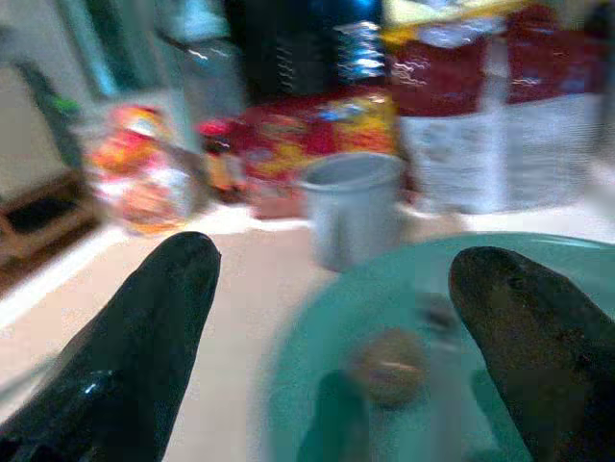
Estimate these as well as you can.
Point 417,183 lies at roughly 14.9 inches from the camera.
Relative to the camera, point 549,253 sits at a depth of 8.8 inches.
Of point 411,236 and point 420,436, the camera is closer to point 420,436.
Measured point to point, point 549,253 and point 411,236 are 4.9 inches apart.
From point 457,185 to point 446,135 it is 1.9 inches.
Point 318,445 and point 420,436 sit about 1.8 inches from each other.
